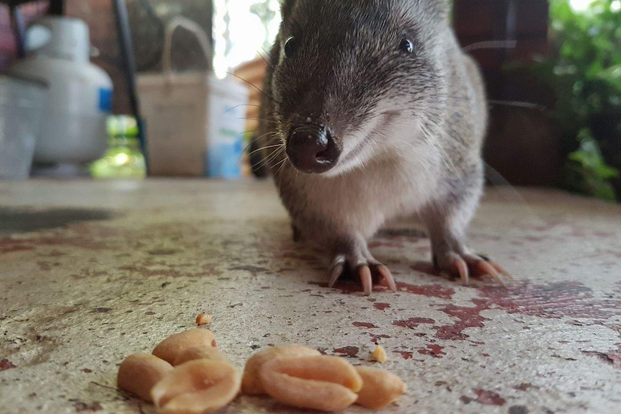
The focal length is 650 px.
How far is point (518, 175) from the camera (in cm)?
130.6
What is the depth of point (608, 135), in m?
1.077
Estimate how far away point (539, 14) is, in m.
1.275
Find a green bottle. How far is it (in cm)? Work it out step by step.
Location: (121, 151)
Edge pixels: (117, 178), (126, 115)
Apparent span = sqrt((126 - 117)^2 + (178 - 115)^2) = 64 px
Physical span: about 17.1 cm
Depth = focal length * physical span / apparent span = 650 * 17.1 / 64 = 173.7 cm
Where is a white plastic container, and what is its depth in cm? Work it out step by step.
Location: (192, 117)
Edge pixels: (169, 23), (208, 176)
Apparent span = sqrt((208 - 169)^2 + (176 - 23)^2) = 158 px
Physical span: about 36.6 cm
Depth = focal length * physical span / apparent span = 650 * 36.6 / 158 = 150.6 cm
